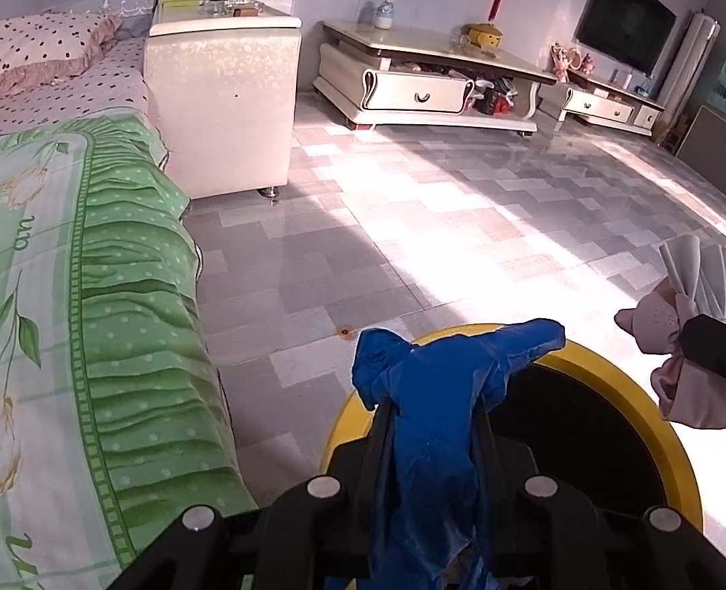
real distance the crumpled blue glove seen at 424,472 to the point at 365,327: 92.1cm.
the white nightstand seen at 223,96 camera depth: 103.1cm.
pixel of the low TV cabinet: 431,83
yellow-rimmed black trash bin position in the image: 686,472
